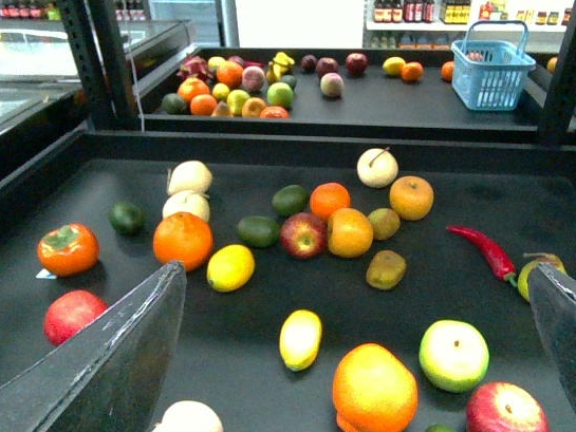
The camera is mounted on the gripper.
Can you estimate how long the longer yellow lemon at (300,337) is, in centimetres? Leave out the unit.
8.1

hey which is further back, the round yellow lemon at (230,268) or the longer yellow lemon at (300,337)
round yellow lemon

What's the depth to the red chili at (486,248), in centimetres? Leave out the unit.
73.4

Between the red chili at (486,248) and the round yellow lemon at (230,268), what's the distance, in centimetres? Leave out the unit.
43.8

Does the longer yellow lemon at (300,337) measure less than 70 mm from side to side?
Yep.

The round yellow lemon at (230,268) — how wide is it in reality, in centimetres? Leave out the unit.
7.8

